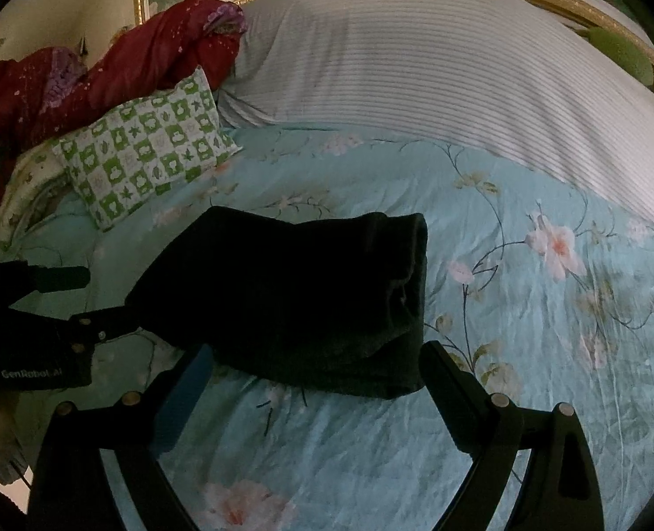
How far off is point (174,207) from whoever took this picture? Reply in plain English.

0.378 m or so.

How far off is the floral quilt at (516,329) from whoever took this picture? Reply in plain English.

0.198 m or so.

How far off is point (149,356) from whoever took this picture? Reply in plain English.

0.194 m or so.

